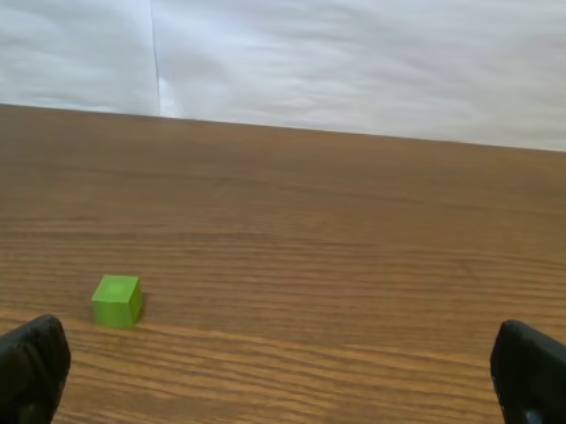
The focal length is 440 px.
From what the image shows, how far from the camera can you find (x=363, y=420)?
0.872ft

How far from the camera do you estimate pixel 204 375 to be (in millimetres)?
286

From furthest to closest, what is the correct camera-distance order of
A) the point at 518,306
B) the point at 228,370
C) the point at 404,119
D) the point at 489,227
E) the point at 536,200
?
1. the point at 404,119
2. the point at 536,200
3. the point at 489,227
4. the point at 518,306
5. the point at 228,370

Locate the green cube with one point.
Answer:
(117,300)

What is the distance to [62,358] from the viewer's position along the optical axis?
3.80 inches

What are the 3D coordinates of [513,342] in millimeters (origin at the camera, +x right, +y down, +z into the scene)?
(48, 27, 91)

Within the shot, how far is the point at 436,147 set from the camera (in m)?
0.609

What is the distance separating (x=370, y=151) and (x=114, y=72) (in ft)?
1.239

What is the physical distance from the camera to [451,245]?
42.4 cm

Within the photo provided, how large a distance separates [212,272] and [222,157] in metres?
0.214

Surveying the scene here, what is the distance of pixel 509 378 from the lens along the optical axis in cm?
9.2

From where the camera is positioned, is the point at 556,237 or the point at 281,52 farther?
the point at 281,52

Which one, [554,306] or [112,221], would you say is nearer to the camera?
[554,306]

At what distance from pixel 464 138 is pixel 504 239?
0.232m

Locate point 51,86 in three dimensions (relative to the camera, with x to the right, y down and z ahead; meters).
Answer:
(-0.343, -0.185, 0.633)

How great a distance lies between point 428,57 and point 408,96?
5.5 cm

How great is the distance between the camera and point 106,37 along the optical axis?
586mm

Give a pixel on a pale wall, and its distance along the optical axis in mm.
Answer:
(412, 47), 559 mm

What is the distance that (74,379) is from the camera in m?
0.276
